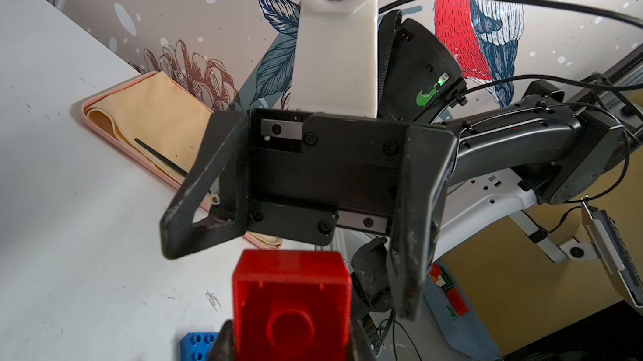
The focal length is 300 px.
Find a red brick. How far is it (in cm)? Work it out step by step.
Pixel: (290, 328)
Edges: (234, 340), (349, 340)
Span in pixels = 349 - 234 = 115 px
Real span ≈ 3.0 cm
Distance = focal length * real span / span in pixels = 300 * 3.0 / 115 = 7.8 cm
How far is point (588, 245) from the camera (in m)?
0.651
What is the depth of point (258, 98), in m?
0.700
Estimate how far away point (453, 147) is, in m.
0.117
